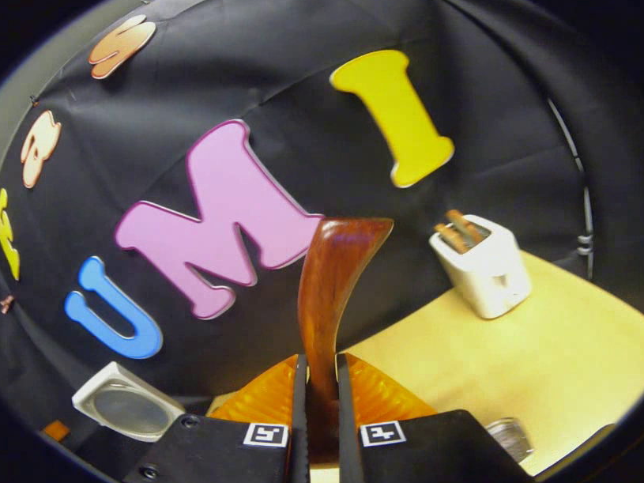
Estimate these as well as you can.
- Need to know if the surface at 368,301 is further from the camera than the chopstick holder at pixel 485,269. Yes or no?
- yes
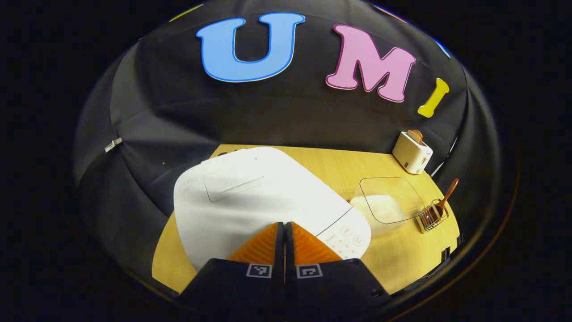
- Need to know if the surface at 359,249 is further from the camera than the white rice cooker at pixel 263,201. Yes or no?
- no
